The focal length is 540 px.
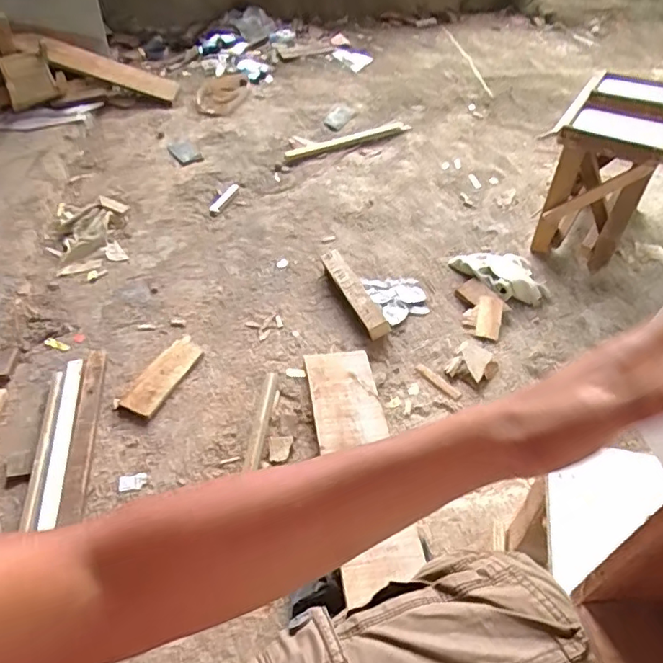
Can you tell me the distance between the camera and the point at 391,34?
212.1 cm

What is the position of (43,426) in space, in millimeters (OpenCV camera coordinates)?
(-486, 159, 918)

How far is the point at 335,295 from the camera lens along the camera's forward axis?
1.147 metres

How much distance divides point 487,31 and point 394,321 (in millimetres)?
1712

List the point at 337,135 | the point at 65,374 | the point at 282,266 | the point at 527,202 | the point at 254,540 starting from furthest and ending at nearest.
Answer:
1. the point at 337,135
2. the point at 527,202
3. the point at 282,266
4. the point at 65,374
5. the point at 254,540

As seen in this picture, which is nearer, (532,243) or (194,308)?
(194,308)

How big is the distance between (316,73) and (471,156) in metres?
0.739

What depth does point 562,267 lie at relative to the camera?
1249 mm

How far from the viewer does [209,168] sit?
1444mm

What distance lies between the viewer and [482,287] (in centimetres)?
114.0

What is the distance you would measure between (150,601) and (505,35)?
244.4cm

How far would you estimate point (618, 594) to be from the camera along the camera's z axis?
0.335m

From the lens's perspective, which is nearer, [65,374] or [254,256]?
[65,374]

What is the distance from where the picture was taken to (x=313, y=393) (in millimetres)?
964

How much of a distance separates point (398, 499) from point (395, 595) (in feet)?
0.499

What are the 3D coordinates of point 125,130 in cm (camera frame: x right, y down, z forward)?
(-63.4, -61.7, 161.3)

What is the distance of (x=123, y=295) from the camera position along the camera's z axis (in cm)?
114.0

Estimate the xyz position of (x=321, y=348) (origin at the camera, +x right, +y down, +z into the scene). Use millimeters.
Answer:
(-19, 32, 1051)

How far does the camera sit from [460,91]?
5.931ft

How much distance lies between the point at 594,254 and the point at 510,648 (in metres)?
1.013

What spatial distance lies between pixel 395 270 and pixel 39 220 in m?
0.850

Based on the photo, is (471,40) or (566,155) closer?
(566,155)

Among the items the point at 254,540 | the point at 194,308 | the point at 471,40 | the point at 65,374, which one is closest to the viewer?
the point at 254,540
